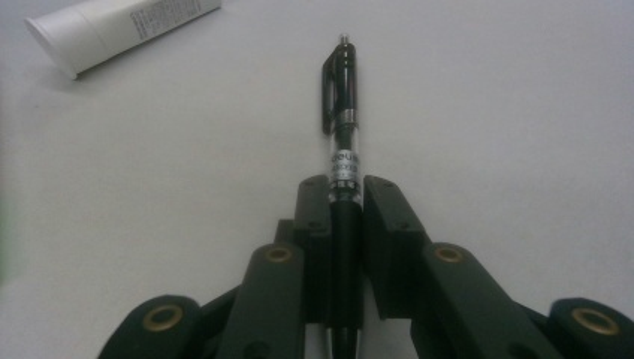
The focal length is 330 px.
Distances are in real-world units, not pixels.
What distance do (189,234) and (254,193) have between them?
1.04 inches

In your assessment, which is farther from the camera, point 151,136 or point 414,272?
point 151,136

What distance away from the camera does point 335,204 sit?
89mm

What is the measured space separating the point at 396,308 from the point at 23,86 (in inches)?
7.27

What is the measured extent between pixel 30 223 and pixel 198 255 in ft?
0.198

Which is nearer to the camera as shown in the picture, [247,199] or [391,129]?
[247,199]

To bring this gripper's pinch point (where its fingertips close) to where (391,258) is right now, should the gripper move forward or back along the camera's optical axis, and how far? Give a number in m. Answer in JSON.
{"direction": "back", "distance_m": 0.042}

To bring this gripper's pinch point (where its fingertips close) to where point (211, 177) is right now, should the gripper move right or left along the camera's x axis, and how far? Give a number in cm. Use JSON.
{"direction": "left", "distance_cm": 4.8}

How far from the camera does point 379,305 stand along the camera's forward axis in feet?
0.247

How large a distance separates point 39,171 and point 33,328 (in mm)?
60

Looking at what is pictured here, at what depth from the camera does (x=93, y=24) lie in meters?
0.142

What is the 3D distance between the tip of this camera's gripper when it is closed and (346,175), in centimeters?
2.0

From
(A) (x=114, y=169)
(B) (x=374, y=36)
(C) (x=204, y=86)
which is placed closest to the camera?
(A) (x=114, y=169)

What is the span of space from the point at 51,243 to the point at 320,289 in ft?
0.315

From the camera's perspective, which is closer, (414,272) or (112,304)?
(414,272)

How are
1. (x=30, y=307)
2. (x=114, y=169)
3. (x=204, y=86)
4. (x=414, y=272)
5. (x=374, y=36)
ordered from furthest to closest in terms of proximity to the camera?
(x=374, y=36), (x=204, y=86), (x=114, y=169), (x=30, y=307), (x=414, y=272)

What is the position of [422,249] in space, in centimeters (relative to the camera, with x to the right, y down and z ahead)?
(2.2, 1.5, 6.9)

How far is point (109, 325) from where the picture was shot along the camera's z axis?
0.094m

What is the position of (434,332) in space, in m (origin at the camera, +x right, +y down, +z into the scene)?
(0.022, 0.029, 0.061)

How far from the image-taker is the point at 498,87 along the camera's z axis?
0.508 ft

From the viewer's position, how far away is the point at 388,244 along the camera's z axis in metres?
0.070

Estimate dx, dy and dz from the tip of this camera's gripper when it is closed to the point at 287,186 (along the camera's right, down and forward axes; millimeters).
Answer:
(-20, -4, 9)

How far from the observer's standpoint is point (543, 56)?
16.9cm

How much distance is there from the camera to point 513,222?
0.115 metres

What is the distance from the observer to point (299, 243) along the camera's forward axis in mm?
72

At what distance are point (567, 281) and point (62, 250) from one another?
0.540 feet

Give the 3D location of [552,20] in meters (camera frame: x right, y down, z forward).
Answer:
(0.138, -0.093, 0.189)
